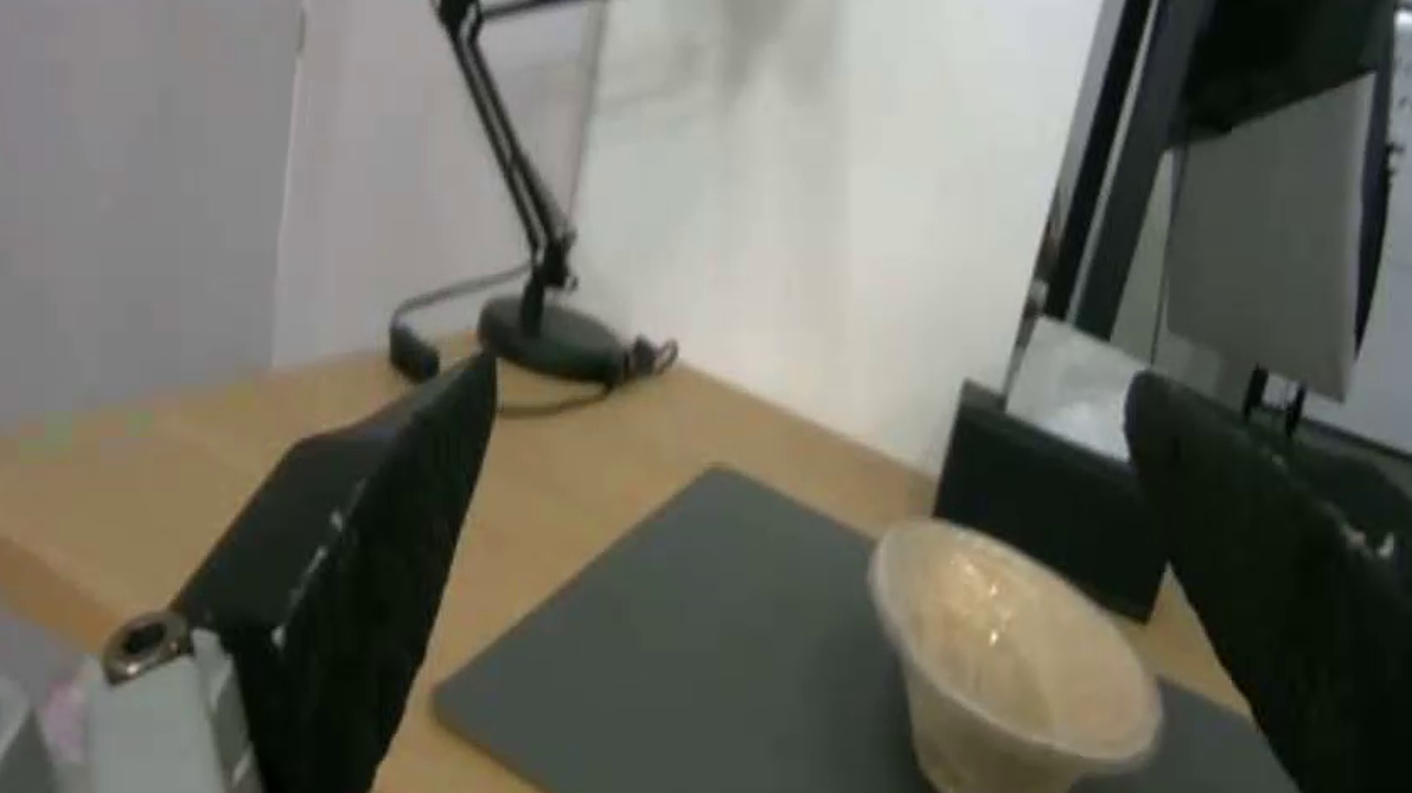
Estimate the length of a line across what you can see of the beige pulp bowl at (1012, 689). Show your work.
True size ≈ 16.1 cm
Endpoints: (897, 526), (1076, 778)
Size in pixels = sqrt((1076 - 897)^2 + (778 - 526)^2) = 309 px
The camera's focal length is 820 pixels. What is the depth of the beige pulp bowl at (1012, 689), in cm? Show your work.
Distance from the camera = focal length * true size / size in pixels = 820 * 16.1 / 309 = 42.7 cm
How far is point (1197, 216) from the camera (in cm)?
185.9
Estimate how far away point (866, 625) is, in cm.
54.8
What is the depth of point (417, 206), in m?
1.009
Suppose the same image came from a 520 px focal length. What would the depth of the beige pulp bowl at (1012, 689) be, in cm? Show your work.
Distance from the camera = focal length * true size / size in pixels = 520 * 16.1 / 309 = 27.1 cm
